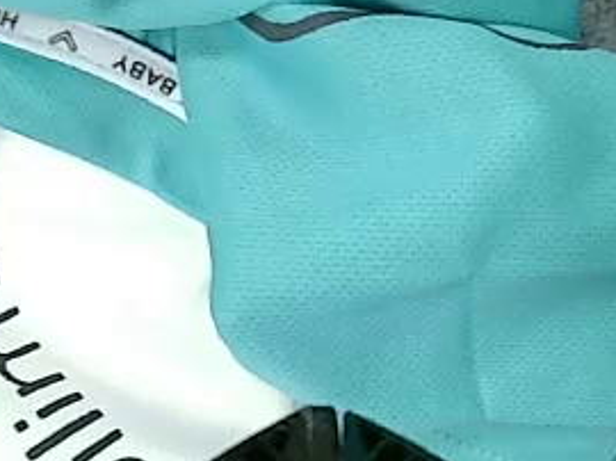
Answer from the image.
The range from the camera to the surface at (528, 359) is 8.0 inches.
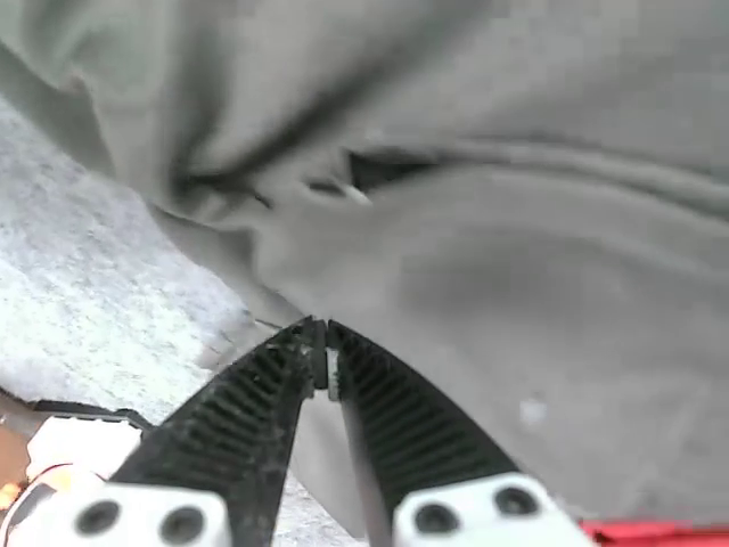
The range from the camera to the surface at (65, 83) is 5.3 inches.
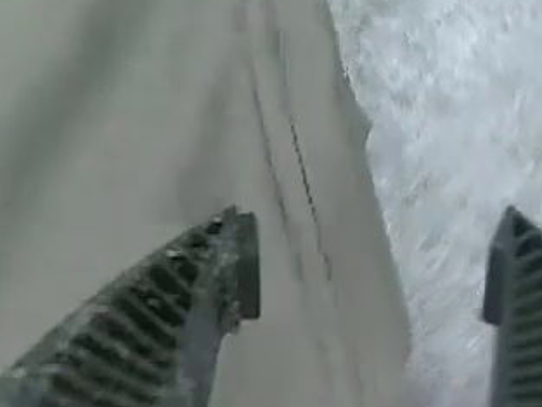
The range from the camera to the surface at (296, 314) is 8.4 inches.
